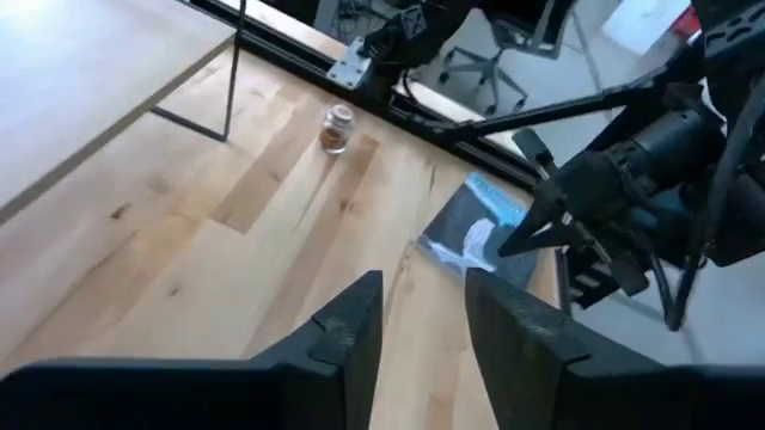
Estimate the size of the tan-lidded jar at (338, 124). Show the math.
Real size ~ 6.7 cm
Opposite edges: (328, 152), (345, 106)
Size in the image = sqrt((345 - 328)**2 + (152 - 106)**2) = 49 px
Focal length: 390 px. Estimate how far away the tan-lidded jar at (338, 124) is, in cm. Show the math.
Distance from the camera = focal length * real size / size in the image = 390 * 6.7 / 49 = 53.3 cm
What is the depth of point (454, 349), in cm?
42.4
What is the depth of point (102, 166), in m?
0.399
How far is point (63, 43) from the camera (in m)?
0.285
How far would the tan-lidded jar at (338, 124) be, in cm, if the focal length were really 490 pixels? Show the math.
Distance from the camera = focal length * real size / size in the image = 490 * 6.7 / 49 = 67.0 cm
